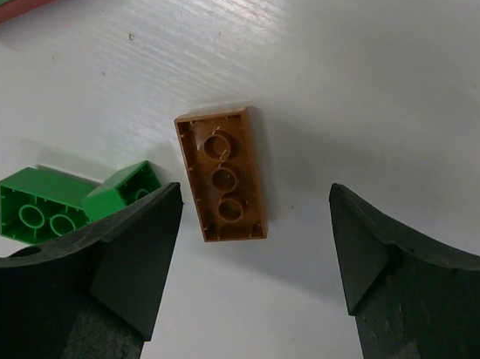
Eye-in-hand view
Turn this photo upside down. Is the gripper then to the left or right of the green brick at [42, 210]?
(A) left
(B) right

A

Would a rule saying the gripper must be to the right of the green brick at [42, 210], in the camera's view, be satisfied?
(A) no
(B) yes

B

